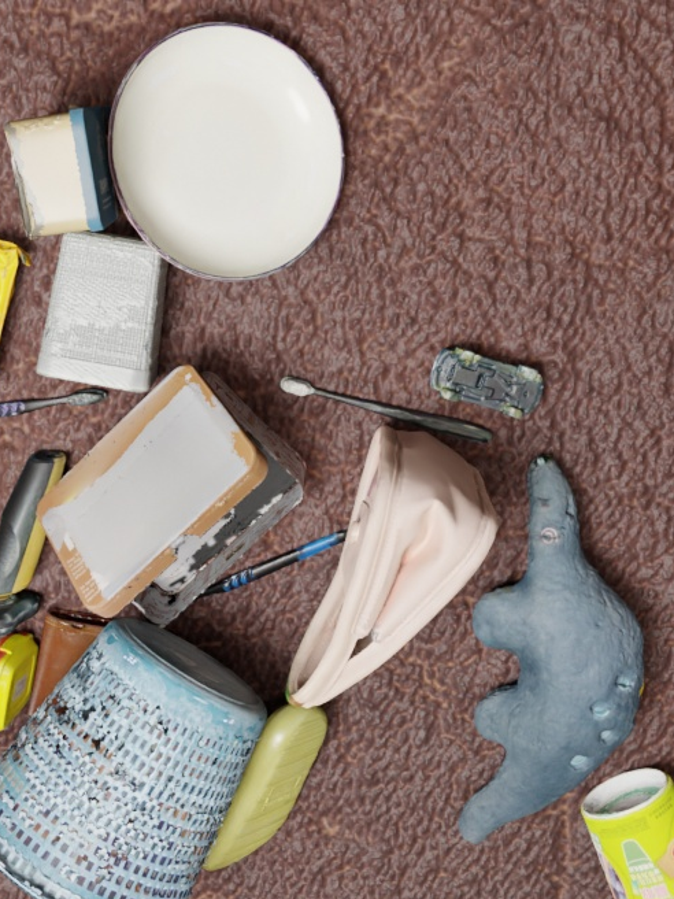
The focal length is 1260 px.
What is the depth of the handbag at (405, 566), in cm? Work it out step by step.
Opposite edges: (419, 431), (322, 704)
Actual span parallel to the image plane ≈ 22.9 cm
Apparent span = √((419 - 322)² + (704 - 431)²) = 290 px
Depth = focal length × actual span / apparent span = 1260 × 22.9 / 290 = 99.5 cm
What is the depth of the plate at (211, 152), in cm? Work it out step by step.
Opposite edges: (227, 22), (227, 281)
Actual span parallel to the image plane ≈ 19.8 cm
Apparent span = 281 - 22 = 259 px
Depth = focal length × actual span / apparent span = 1260 × 19.8 / 259 = 96.3 cm
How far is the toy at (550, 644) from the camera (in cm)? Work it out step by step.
Opposite edges: (543, 455), (519, 819)
Actual span parallel to the image plane ≈ 30.5 cm
Apparent span = √((543 - 519)² + (819 - 455)²) = 365 px
Depth = focal length × actual span / apparent span = 1260 × 30.5 / 365 = 105.3 cm
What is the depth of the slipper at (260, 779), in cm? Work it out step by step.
Opposite edges: (300, 706), (225, 867)
Actual span parallel to the image plane ≈ 15.7 cm
Apparent span = √((300 - 225)² + (867 - 706)²) = 178 px
Depth = focal length × actual span / apparent span = 1260 × 15.7 / 178 = 111.1 cm
